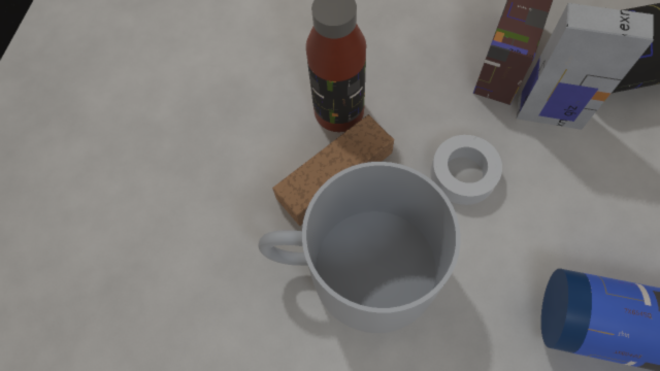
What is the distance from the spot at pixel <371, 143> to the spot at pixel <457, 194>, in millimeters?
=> 78 mm
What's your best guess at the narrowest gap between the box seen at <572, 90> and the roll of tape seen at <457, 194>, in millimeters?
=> 45 mm
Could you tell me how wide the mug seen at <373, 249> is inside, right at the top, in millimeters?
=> 94 mm
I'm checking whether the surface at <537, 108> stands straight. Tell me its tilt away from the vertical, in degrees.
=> 0°
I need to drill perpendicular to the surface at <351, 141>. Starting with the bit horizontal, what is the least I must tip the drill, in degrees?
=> 90°
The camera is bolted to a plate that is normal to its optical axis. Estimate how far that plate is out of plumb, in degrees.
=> 67°
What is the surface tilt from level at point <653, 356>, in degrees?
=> 54°
